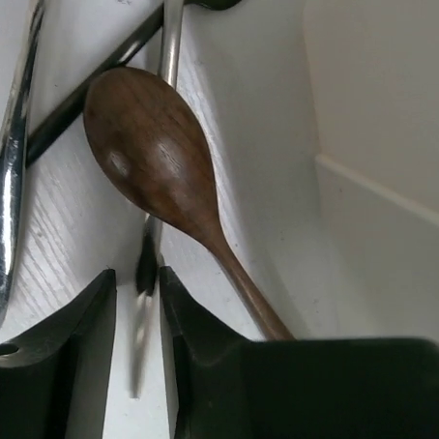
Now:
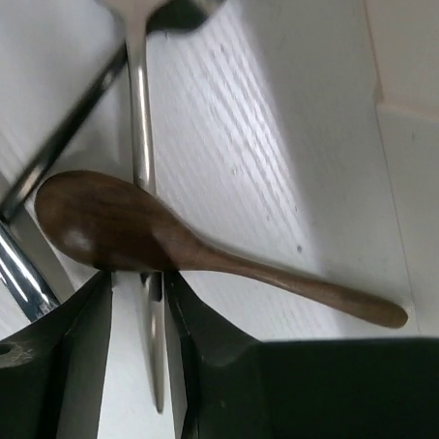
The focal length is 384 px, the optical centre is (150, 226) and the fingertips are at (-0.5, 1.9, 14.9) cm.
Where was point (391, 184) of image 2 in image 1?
[322, 229]
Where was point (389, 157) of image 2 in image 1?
[323, 204]
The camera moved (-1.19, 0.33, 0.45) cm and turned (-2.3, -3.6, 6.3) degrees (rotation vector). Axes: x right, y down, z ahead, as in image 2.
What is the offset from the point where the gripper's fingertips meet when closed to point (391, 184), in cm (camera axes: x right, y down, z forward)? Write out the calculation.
Match in image 1: (322, 229)
Lens distortion: small
Without the rotation = (322, 229) rotated by (2.3, 3.6, -6.3) degrees = (350, 193)
Parallax in x = 350 - 391 = -41 px
Pixels from centre = 350 - 150 = 200 px
Depth = (focal length × move right - pixels from centre × move ahead) / parallax = (384 × (-1.19) - 200 × 0.45) / (-41) = (-456.96 - 90) / (-41) = -546.96 / (-41) = 13.3 cm
Right of the camera = (x - centre x) × depth / focal length = (391 - 150) × 13.3 / 384 = 8.3 cm
Down from the camera = (y - centre y) × depth / focal length = (184 - 226) × 13.3 / 384 = -1.5 cm
From the fingertips = (right, down, depth) - fingertips = (8.3, -1.5, 13.3) - (-0.5, 1.9, 14.9) = (8.8, -3.4, -1.6) cm
Between the fingers? no
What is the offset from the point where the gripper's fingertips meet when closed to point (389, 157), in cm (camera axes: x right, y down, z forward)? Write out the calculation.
Match in image 1: (323, 204)
Lens distortion: small
Without the rotation = (323, 204) rotated by (2.3, 3.6, -6.3) degrees = (349, 167)
Parallax in x = 349 - 389 = -40 px
Pixels from centre = 349 - 150 = 199 px
Depth = (focal length × move right - pixels from centre × move ahead) / parallax = (384 × (-1.19) - 199 × 0.45) / (-40) = (-456.96 - 89.55) / (-40) = -546.51 / (-40) = 13.7 cm
Right of the camera = (x - centre x) × depth / focal length = (389 - 150) × 13.7 / 384 = 8.5 cm
Down from the camera = (y - centre y) × depth / focal length = (157 - 226) × 13.7 / 384 = -2.5 cm
From the fingertips = (right, down, depth) - fingertips = (8.5, -2.5, 13.7) - (-0.5, 1.9, 14.9) = (9.0, -4.4, -1.2) cm
Between the fingers? no
